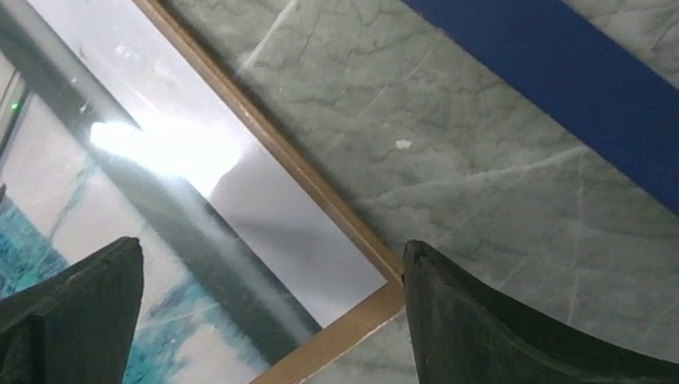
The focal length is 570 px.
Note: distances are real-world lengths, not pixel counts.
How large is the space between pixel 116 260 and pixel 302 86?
7.0 cm

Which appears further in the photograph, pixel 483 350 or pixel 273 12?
pixel 273 12

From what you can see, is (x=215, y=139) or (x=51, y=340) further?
(x=215, y=139)

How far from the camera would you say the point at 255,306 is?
0.18 meters

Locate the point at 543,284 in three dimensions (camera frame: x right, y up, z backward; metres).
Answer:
(0.056, -0.026, -0.162)

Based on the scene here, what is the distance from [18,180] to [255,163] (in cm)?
8.7

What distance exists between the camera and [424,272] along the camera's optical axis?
12.6cm

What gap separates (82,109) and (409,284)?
0.370 ft

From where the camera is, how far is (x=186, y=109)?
0.16 m

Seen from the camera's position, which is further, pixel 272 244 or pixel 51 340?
pixel 272 244

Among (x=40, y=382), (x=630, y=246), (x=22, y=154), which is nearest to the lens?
(x=40, y=382)

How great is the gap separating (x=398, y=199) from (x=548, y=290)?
0.158 ft

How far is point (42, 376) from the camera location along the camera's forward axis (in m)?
0.09

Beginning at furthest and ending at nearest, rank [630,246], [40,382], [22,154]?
[22,154] → [630,246] → [40,382]

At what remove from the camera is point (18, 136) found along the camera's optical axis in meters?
0.18

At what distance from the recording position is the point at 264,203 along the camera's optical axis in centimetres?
16.6

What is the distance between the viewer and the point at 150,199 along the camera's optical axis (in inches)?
6.86

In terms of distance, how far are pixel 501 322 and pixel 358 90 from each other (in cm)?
8.3

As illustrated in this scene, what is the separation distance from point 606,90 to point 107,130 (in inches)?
5.55

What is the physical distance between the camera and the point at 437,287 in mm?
116

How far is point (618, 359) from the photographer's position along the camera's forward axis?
0.08 meters

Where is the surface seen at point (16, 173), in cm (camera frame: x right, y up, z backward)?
(-11.0, 0.6, -18.3)

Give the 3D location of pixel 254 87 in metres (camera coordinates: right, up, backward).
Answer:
(-0.025, 0.030, -0.162)
